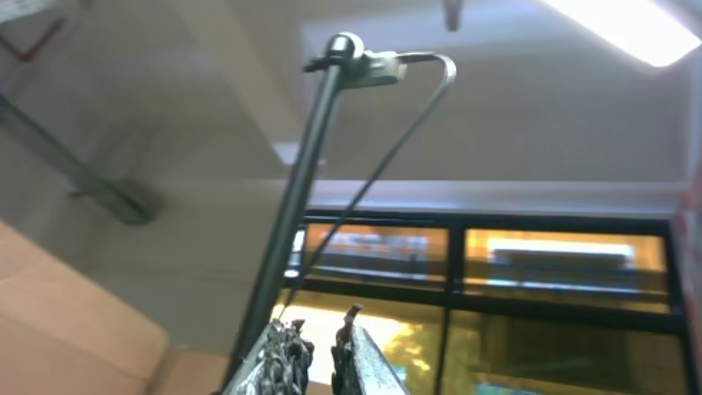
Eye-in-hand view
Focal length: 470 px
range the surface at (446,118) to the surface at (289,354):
9.9 feet
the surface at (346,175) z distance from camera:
10.6 feet
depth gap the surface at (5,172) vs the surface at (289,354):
11.1 feet
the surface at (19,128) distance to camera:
10.6 feet
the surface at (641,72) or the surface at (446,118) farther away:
the surface at (446,118)
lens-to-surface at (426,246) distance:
11.0 feet
